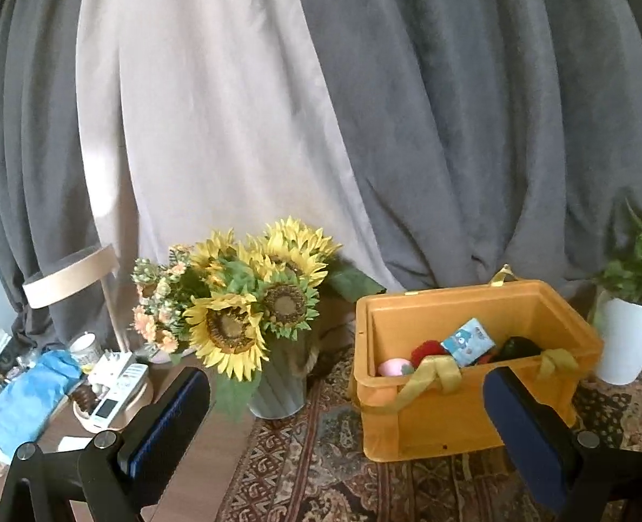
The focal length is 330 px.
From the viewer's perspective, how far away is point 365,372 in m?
0.32

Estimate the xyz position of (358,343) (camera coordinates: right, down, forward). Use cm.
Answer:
(4.3, 9.5, 37.2)

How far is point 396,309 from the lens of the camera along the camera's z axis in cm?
46.5

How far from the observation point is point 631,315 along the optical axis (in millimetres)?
302

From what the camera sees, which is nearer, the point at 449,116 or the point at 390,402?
the point at 390,402

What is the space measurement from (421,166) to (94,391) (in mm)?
671

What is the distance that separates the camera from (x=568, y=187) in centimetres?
45.3

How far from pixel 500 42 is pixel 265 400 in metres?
0.63

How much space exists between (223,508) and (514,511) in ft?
1.11

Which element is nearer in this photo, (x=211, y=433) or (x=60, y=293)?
(x=60, y=293)

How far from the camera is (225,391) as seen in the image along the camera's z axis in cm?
35.2

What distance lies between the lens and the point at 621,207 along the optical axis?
36.6 centimetres

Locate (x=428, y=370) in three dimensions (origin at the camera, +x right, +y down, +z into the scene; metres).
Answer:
(0.102, 0.106, 0.296)

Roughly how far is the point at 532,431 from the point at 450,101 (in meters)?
0.44

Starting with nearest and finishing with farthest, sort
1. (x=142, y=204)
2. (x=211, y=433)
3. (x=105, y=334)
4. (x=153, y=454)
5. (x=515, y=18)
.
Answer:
(x=153, y=454), (x=515, y=18), (x=211, y=433), (x=142, y=204), (x=105, y=334)

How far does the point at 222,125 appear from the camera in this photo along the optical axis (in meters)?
0.47

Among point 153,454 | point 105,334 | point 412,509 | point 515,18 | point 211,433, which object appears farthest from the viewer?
point 105,334

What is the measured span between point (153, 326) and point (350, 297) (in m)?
0.26

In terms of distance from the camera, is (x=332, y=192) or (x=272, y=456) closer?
(x=272, y=456)

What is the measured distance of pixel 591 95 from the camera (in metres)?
0.34

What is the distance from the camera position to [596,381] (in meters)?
0.37

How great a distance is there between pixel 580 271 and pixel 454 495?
0.49m

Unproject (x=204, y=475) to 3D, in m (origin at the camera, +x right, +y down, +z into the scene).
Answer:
(-0.164, 0.286, 0.361)
